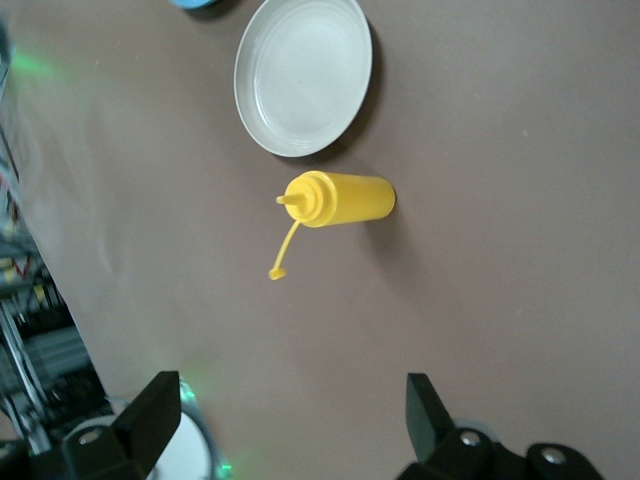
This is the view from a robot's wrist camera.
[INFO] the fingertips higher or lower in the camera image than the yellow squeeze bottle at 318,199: lower
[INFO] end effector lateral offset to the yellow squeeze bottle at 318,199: right by 0.4in
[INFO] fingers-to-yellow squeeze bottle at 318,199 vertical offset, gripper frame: up by 3.0in
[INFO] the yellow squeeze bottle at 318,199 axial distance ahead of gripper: 5.8in
